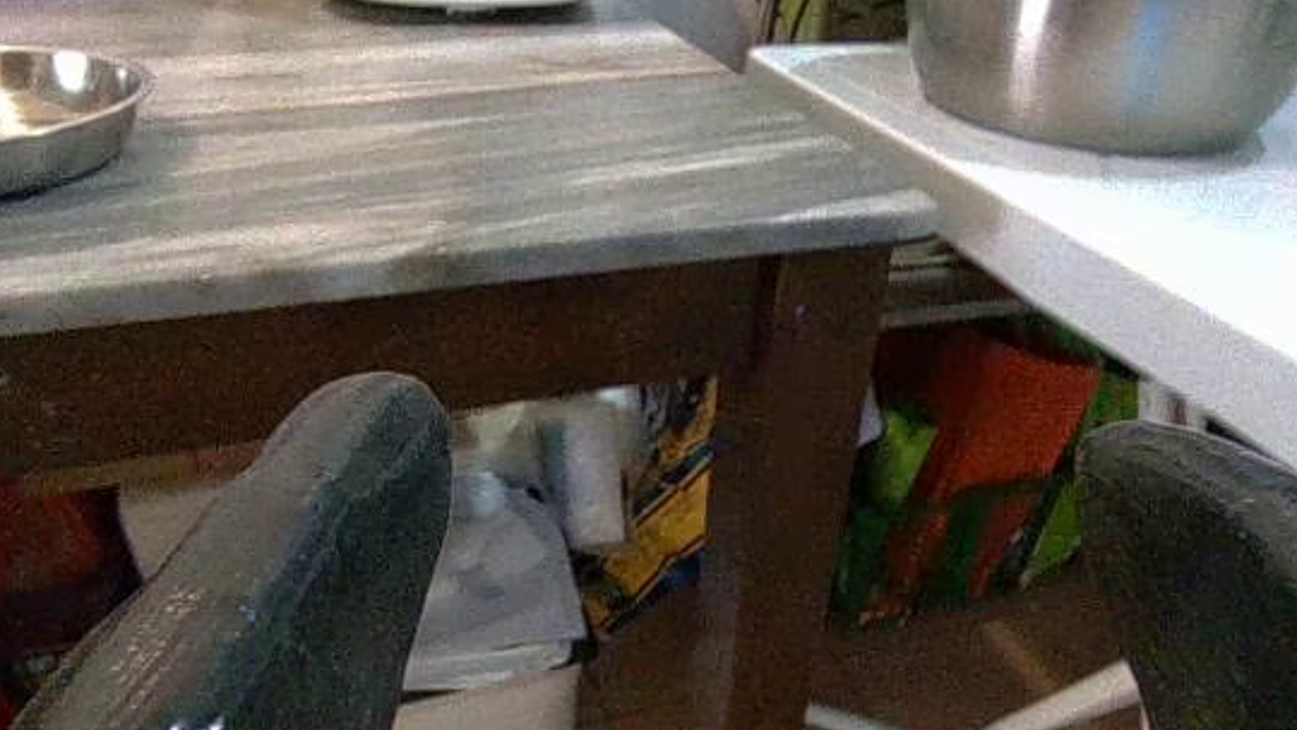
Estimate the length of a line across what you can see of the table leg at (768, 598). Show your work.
Actual size ≈ 7.7 cm
Endpoints: (701, 586), (824, 608)
Size in the image = √((824 - 701)² + (608 - 586)²) = 125 px
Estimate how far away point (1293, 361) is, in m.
0.368
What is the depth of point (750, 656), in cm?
60.4
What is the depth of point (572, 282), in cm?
39.0
